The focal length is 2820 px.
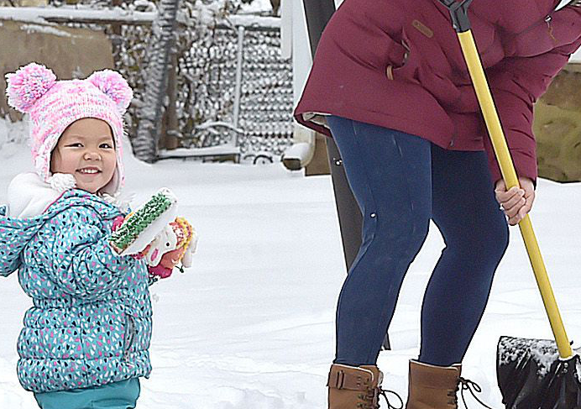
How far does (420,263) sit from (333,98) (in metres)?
5.55

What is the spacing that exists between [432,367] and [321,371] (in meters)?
0.99

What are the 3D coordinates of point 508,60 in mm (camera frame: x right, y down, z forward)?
(513, -340, 6629)

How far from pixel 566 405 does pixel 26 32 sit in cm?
1705

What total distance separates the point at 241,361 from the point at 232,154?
18.5 metres

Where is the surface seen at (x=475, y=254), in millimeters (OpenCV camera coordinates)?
(428, 117, 6518)

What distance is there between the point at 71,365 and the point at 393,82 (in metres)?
1.49

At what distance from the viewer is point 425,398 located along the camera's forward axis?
657 cm

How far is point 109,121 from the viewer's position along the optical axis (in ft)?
16.9

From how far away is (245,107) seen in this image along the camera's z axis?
2730cm

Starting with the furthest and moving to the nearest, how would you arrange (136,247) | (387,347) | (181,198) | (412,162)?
(181,198), (387,347), (412,162), (136,247)

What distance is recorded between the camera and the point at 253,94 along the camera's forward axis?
90.0 ft

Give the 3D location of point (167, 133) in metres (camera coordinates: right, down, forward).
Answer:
(-1.13, -0.65, 26.02)

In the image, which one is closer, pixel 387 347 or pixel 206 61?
pixel 387 347

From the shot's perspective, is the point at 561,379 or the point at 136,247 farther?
the point at 561,379

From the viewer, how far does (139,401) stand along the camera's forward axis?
254 inches

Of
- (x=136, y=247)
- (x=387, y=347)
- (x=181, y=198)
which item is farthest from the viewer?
(x=181, y=198)

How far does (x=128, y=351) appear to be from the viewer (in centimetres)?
499

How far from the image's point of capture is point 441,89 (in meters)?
6.24

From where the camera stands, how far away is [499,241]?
21.4 feet

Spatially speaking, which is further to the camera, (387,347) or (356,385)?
(387,347)

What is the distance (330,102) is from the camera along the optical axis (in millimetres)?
6167

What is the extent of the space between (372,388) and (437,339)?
43 centimetres
